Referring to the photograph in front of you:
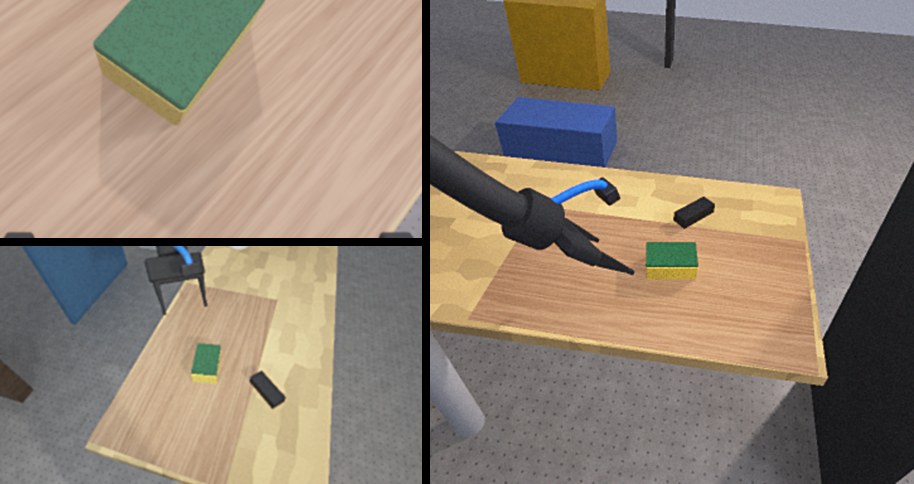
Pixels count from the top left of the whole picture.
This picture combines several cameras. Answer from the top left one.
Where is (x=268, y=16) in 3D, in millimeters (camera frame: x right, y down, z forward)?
(43, -77, 251)

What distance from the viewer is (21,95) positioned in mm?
198

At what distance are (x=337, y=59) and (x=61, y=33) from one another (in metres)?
0.20

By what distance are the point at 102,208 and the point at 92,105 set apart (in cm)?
6.6

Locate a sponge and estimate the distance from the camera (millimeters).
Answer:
[179,35], 186 millimeters

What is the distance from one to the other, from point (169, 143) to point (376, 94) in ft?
0.52

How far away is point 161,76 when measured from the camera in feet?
0.58

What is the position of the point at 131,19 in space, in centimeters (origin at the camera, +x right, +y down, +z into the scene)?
(-4.6, -5.6, 18.3)

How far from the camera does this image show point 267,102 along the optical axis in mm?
231

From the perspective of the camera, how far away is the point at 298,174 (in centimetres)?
22.1

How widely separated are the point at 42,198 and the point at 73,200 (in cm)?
1.9

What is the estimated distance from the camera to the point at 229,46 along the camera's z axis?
7.52 inches

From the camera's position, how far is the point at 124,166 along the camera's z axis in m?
0.20

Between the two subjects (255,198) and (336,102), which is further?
(336,102)

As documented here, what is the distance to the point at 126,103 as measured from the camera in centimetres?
21.1

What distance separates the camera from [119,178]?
0.20 meters
